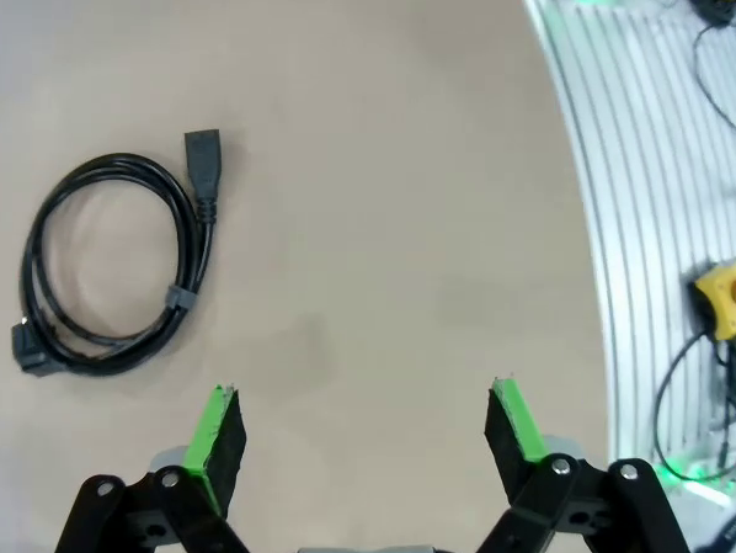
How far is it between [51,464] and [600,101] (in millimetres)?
670

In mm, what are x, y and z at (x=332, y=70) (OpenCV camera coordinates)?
(-25, -145, 291)

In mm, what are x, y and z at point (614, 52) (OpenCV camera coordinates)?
(318, -288, 461)

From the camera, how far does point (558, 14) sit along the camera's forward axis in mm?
456

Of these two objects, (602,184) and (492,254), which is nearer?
(492,254)

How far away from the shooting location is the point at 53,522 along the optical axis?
267 mm

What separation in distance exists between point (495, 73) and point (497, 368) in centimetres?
21.5

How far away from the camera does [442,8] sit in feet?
0.977

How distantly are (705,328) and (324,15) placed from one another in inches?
21.87

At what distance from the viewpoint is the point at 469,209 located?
29.5 centimetres

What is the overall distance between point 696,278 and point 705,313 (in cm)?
4.8

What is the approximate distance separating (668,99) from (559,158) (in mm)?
343

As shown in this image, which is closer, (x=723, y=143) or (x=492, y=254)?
(x=492, y=254)

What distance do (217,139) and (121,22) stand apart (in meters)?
0.157

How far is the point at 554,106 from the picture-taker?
0.991ft

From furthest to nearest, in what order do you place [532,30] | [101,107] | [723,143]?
[723,143], [532,30], [101,107]

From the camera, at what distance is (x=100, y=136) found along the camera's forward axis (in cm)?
27.8

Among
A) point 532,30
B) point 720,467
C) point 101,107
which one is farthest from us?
point 720,467

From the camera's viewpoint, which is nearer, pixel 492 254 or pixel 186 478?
pixel 186 478

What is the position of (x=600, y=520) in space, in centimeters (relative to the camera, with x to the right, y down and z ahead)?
(5.7, 5.9, 8.7)

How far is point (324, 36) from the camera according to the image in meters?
0.291

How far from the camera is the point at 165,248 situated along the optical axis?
0.280 meters

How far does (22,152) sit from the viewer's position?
272 millimetres
